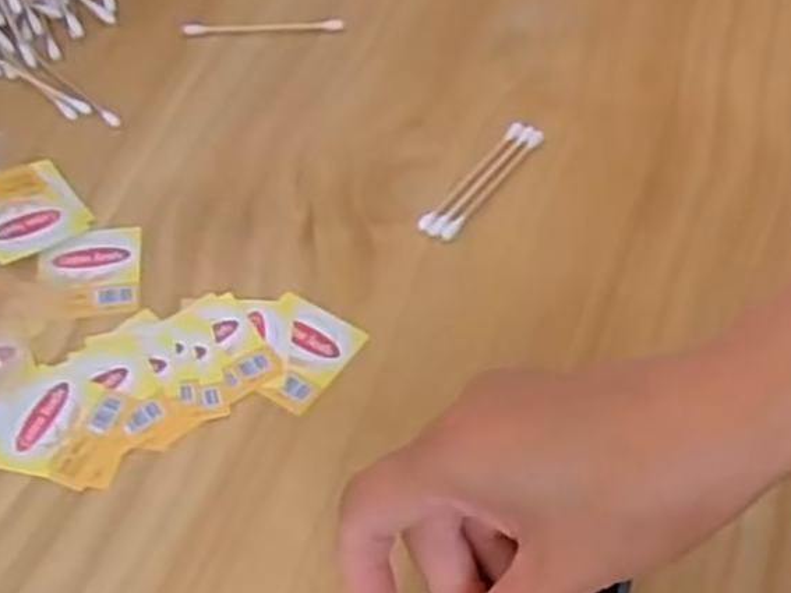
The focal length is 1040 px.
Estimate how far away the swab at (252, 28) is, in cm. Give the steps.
Edges: (180, 30), (345, 25)
True span ~ 7.6 cm
Span in pixels = sqrt((345 - 180)**2 + (30 - 25)**2) = 165 px
Distance = focal length * true span / span in pixels = 1040 * 7.6 / 165 = 47.9 cm
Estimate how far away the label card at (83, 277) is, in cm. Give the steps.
Edges: (36, 269), (141, 269)
True span ~ 4.1 cm
Span in pixels = 141 - 36 = 105 px
Distance = focal length * true span / span in pixels = 1040 * 4.1 / 105 = 40.6 cm
